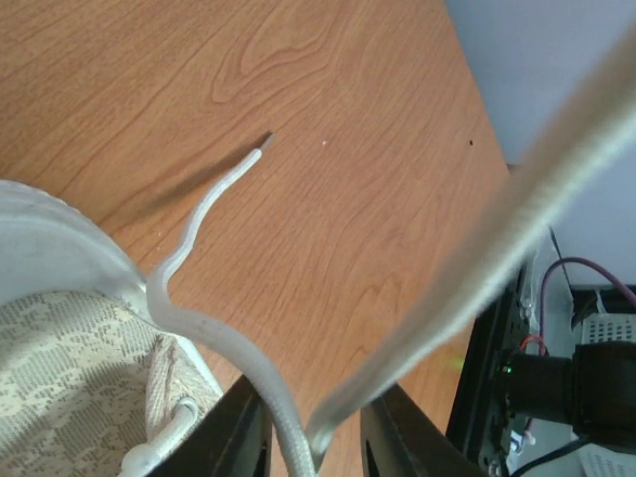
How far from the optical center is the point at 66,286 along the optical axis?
0.344 feet

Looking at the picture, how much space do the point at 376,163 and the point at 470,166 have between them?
0.179m

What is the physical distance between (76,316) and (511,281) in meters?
0.495

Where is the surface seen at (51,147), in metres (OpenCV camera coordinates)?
(-0.095, -0.032, 0.149)

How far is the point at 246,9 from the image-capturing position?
0.225 meters

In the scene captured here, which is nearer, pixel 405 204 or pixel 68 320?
pixel 68 320

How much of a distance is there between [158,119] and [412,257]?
8.68 inches

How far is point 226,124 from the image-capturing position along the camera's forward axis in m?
0.209

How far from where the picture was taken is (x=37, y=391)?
10.9 centimetres

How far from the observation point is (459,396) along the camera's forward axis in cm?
40.0

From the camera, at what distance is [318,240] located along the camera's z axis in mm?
253

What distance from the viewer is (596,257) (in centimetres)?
66.8

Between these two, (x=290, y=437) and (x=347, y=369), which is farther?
(x=347, y=369)

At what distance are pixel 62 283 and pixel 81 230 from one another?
0.016 m

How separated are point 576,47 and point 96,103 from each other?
514 mm

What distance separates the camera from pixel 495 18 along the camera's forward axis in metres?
0.486

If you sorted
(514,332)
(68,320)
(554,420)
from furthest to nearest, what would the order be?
(514,332), (554,420), (68,320)

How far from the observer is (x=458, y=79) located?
436 millimetres

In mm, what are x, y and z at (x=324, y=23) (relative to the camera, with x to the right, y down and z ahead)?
(4, -139, 274)

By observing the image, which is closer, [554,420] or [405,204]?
[405,204]

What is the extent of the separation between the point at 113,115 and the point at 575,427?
427mm

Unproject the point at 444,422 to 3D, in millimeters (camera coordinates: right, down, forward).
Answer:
(107, 155, 354)

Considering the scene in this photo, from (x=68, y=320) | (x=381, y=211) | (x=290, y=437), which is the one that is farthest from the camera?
(x=381, y=211)
